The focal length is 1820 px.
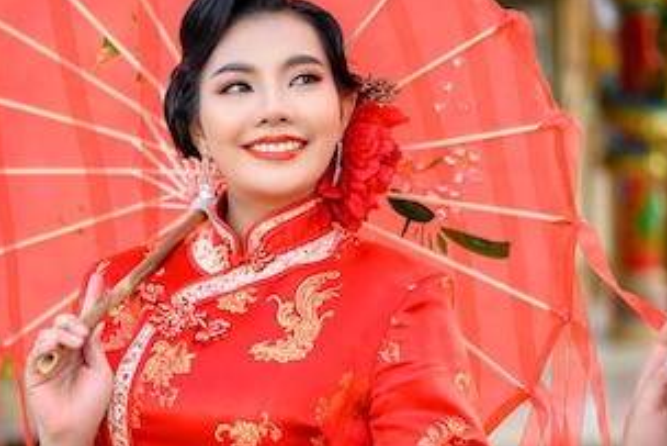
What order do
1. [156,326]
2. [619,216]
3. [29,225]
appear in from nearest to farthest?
1. [156,326]
2. [29,225]
3. [619,216]

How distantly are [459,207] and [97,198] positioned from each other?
1.80ft

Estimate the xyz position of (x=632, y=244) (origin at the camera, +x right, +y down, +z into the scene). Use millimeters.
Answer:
(2792, 206, 17249)

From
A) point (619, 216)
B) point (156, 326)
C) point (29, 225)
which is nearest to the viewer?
point (156, 326)

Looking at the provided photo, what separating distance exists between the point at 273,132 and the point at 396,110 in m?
0.20

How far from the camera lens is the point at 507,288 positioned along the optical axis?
2597 millimetres

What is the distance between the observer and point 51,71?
2731 millimetres

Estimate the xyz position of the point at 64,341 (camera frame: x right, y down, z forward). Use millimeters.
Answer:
(-322, 142, 2173)

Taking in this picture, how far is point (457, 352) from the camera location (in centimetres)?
220

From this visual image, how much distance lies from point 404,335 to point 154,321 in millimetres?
338

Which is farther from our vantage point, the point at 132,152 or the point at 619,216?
the point at 619,216

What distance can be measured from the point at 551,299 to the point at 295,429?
0.56m

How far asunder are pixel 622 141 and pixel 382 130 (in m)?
14.8

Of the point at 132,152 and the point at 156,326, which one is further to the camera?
the point at 132,152

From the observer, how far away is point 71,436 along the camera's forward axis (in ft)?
7.37

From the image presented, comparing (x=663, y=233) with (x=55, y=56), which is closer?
(x=55, y=56)

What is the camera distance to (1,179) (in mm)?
2704

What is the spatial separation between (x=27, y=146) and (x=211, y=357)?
66cm

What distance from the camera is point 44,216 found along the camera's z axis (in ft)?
8.91

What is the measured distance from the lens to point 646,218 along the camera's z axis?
1709 centimetres

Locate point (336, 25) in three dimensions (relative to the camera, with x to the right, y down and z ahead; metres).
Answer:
(0.00, -0.25, 2.35)

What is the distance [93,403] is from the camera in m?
2.24

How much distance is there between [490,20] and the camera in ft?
8.43
